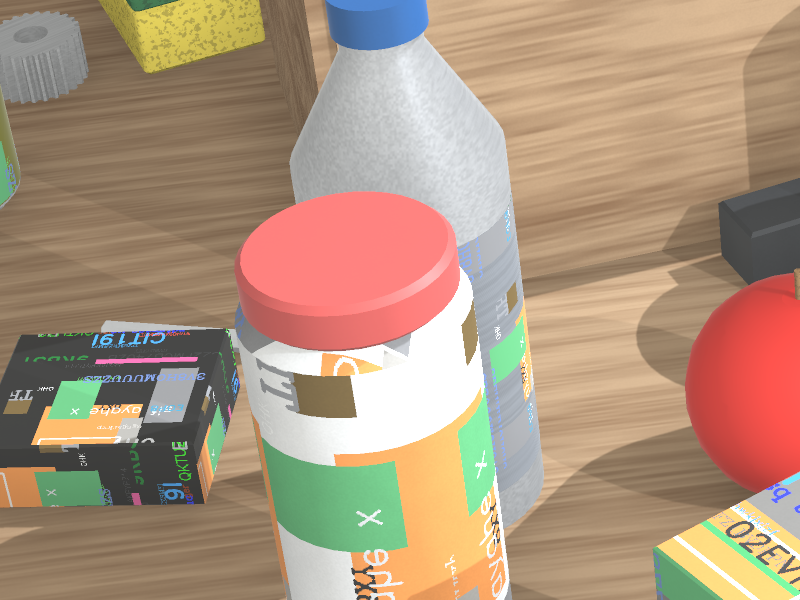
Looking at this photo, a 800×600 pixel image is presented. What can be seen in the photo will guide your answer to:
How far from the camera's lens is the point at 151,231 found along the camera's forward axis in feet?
3.461

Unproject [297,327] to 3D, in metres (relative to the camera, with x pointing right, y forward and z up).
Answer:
(-0.028, 0.729, -0.007)

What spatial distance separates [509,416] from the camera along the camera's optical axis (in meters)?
0.854

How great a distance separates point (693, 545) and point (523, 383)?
0.158 m

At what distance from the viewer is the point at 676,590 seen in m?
0.709

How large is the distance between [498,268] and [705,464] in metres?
0.114

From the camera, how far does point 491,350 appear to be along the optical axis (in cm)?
83.6

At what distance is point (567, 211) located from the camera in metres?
0.982

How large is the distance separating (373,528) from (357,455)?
26mm

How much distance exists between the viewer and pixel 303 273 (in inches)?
29.10

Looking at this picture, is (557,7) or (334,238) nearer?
(334,238)

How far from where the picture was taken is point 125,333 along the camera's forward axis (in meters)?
0.948

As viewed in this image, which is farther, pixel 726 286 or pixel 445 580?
pixel 726 286

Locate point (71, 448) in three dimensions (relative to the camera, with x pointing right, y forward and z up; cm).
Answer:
(-11.0, 89.6, -5.0)

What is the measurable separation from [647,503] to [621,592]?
4.5cm

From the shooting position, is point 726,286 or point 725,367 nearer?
point 725,367

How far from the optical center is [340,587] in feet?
2.545
